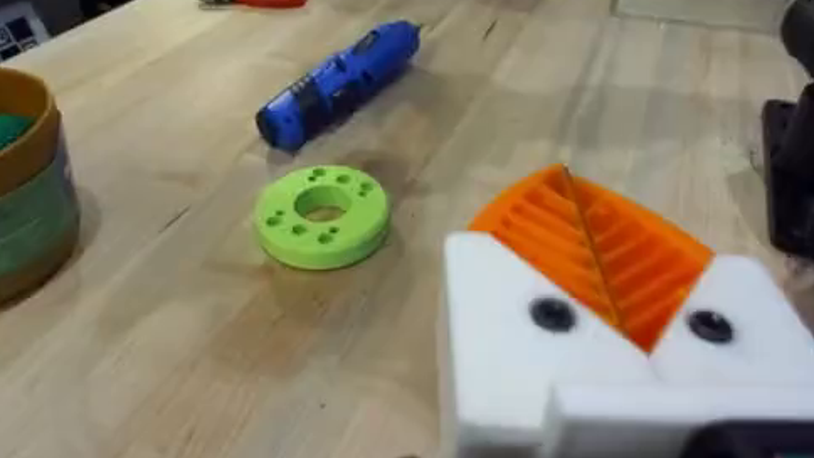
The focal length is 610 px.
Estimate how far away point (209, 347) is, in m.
0.340
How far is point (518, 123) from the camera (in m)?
0.530
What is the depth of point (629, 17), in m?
0.717
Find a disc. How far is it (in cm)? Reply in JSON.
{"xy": [322, 218], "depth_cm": 42.2}
